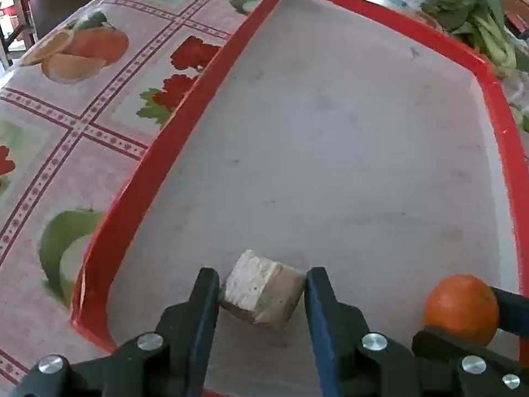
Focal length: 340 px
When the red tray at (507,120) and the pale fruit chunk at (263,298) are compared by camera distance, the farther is the red tray.
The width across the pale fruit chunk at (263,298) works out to 2.5 centimetres.
